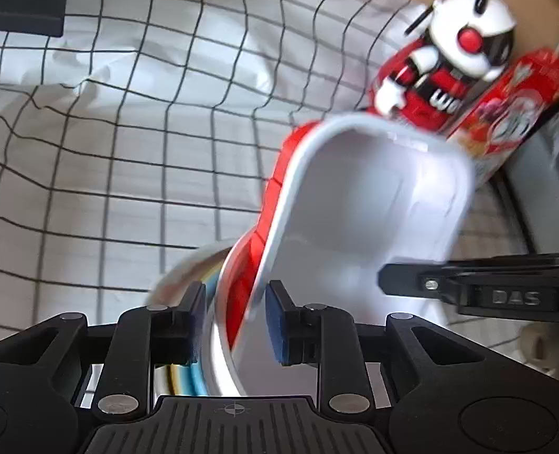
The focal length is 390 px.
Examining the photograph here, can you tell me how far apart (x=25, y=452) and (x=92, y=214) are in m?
0.273

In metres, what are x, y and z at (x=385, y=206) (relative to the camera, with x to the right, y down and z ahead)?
(0.051, -0.009, 0.183)

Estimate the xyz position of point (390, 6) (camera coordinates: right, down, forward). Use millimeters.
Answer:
(140, -258, 401)

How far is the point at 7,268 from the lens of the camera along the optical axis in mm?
230

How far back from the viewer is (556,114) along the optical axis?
0.487 m

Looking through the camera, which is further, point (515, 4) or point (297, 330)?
point (515, 4)

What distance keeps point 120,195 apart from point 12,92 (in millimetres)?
135

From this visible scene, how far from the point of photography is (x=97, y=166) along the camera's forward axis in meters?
0.307

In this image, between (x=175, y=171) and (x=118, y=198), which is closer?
(x=118, y=198)

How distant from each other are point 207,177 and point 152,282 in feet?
0.376

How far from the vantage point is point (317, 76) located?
42.7cm

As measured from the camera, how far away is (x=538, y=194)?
0.513 metres

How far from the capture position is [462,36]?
31.5 cm

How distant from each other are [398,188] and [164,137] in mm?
248

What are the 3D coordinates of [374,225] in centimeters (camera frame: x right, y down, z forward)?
(4.6, 0.0, 18.8)

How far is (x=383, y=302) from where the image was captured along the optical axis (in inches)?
8.26

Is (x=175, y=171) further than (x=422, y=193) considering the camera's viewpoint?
Yes

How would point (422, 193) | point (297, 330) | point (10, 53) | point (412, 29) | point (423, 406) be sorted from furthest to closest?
1. point (412, 29)
2. point (10, 53)
3. point (422, 193)
4. point (297, 330)
5. point (423, 406)

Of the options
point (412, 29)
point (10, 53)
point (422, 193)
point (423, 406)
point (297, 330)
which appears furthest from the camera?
point (412, 29)

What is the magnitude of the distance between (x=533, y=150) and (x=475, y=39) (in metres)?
0.308

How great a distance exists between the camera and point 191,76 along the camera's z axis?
1.156 feet

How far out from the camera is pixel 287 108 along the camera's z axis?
1.398 feet

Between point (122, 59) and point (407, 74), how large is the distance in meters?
0.282
